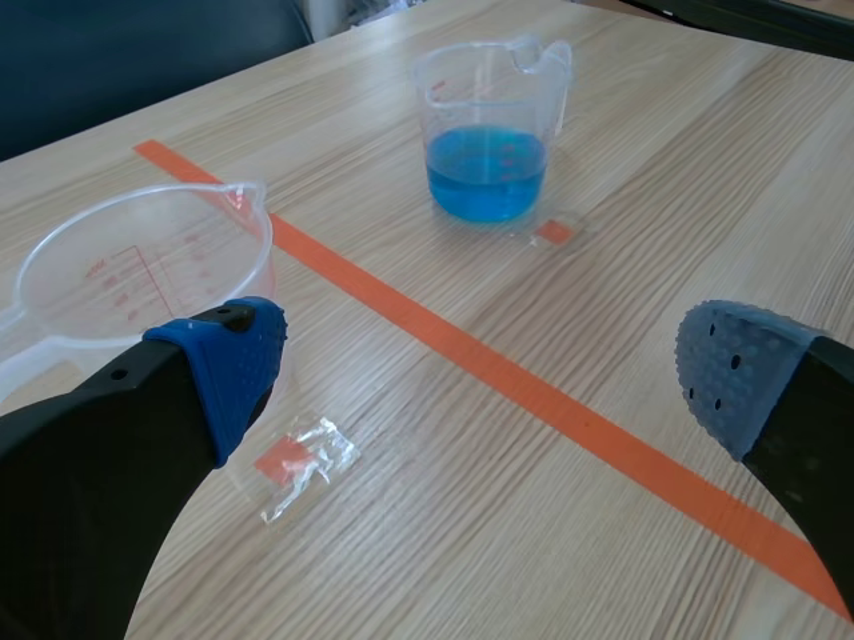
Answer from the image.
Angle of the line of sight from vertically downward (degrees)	44
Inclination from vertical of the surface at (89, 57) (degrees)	23
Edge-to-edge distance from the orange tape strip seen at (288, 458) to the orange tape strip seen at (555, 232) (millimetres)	197
